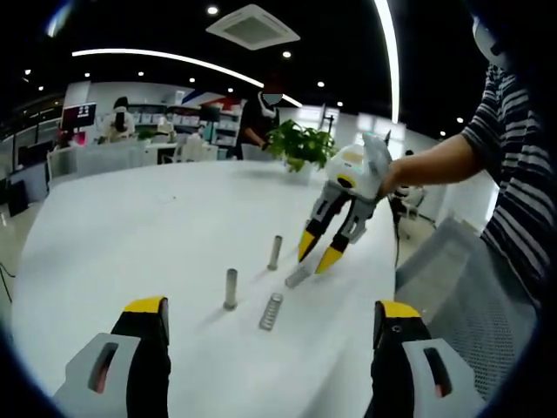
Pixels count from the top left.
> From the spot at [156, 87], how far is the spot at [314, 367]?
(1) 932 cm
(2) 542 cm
(2) 542 cm
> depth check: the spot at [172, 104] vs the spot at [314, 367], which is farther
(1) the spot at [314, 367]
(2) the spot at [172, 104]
(2) the spot at [172, 104]
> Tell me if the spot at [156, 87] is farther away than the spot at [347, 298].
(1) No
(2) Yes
(2) Yes
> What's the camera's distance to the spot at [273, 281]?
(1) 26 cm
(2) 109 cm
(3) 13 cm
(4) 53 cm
(1) 26 cm
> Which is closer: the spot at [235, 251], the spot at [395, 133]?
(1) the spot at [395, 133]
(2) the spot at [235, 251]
(2) the spot at [235, 251]
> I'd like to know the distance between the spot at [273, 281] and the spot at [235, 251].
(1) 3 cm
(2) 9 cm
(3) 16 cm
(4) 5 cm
(2) 9 cm
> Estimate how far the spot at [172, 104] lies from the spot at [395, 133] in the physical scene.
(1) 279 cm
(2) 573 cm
(2) 573 cm
